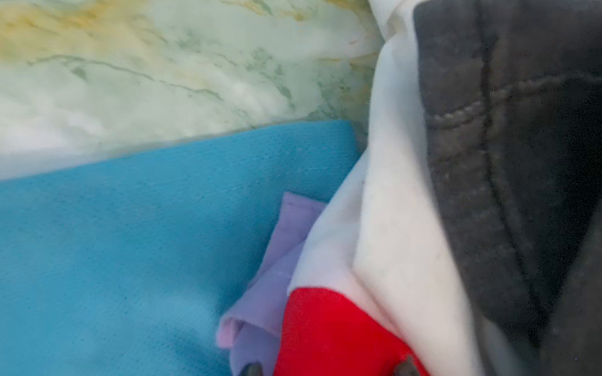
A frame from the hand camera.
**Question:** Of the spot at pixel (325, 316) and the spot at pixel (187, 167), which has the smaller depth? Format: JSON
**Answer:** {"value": "spot at pixel (325, 316)"}

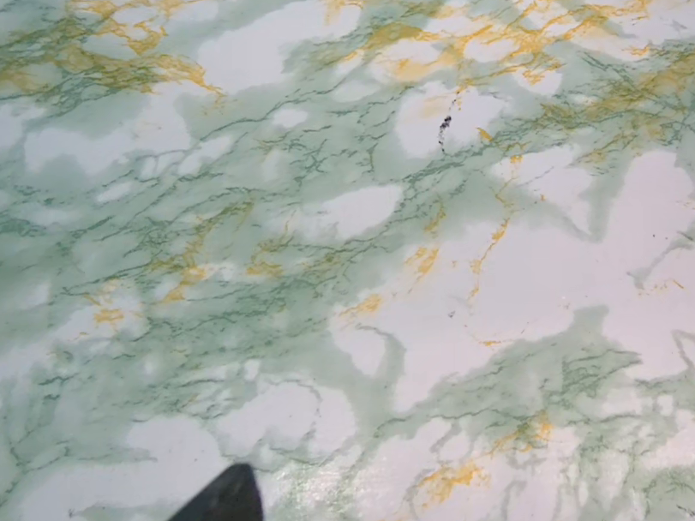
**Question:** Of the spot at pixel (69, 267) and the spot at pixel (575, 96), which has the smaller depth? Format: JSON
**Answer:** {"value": "spot at pixel (575, 96)"}

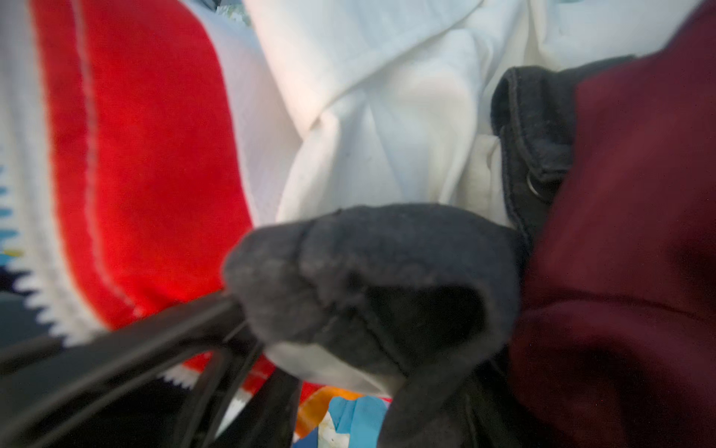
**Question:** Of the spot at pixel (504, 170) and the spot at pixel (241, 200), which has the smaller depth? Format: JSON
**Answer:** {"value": "spot at pixel (241, 200)"}

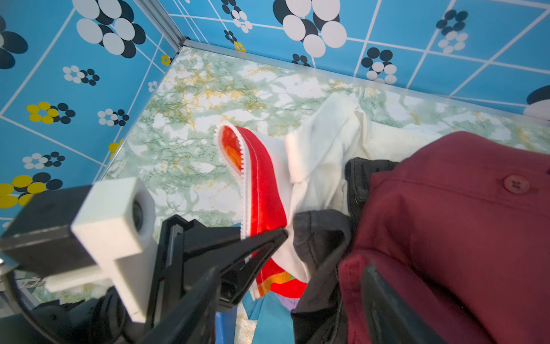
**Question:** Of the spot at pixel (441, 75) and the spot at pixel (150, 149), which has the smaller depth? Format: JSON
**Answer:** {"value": "spot at pixel (441, 75)"}

